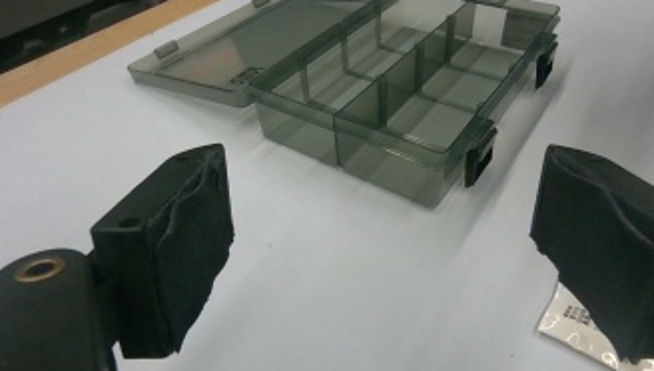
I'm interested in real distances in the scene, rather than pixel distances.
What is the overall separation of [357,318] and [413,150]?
0.08m

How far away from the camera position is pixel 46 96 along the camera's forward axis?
350mm

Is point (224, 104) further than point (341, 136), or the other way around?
point (224, 104)

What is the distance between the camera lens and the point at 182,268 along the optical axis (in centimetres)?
8.2

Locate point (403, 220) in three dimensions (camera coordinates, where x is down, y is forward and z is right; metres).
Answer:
(0.019, 0.231, 0.042)

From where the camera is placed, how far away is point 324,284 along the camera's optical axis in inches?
8.13

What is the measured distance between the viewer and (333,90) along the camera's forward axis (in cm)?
32.4

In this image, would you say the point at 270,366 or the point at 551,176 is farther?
the point at 270,366

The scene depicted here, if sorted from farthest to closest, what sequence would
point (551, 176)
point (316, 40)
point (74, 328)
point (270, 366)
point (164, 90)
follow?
point (164, 90)
point (316, 40)
point (270, 366)
point (551, 176)
point (74, 328)

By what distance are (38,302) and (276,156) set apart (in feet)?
0.71

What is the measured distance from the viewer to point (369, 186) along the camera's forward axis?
0.25 meters

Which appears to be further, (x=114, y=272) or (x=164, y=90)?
(x=164, y=90)

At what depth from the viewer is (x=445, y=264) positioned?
0.685 feet

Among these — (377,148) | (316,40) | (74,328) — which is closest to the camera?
(74,328)

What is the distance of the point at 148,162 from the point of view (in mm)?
283

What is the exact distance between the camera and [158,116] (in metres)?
0.32

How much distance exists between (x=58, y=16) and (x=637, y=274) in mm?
1949

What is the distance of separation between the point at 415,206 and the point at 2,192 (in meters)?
0.25

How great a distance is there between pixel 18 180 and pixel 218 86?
14.4cm

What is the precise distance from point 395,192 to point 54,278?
19.3 cm

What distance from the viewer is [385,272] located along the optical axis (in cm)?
20.8

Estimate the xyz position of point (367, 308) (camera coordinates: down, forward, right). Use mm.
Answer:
(56, 196, 19)

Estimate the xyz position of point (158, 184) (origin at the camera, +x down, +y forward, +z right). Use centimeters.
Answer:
(0.0, 8.6, -3.2)
